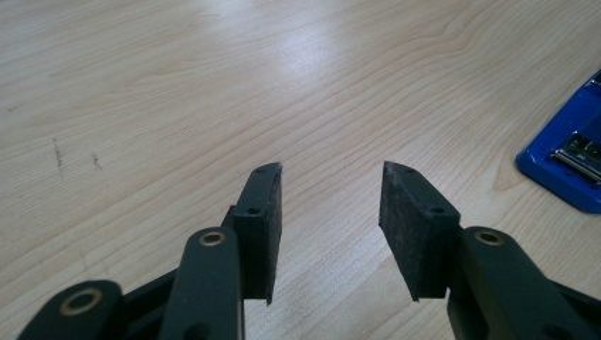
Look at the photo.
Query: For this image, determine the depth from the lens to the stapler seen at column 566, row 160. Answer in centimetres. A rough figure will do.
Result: Its depth is about 17cm.
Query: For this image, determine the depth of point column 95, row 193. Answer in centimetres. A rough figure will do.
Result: Its depth is about 19cm.
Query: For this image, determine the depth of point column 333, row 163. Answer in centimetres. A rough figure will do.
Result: Its depth is about 19cm.
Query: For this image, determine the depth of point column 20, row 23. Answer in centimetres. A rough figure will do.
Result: Its depth is about 31cm.
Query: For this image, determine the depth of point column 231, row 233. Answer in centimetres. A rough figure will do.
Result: Its depth is about 7cm.
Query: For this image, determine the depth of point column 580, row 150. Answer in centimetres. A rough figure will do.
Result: Its depth is about 17cm.
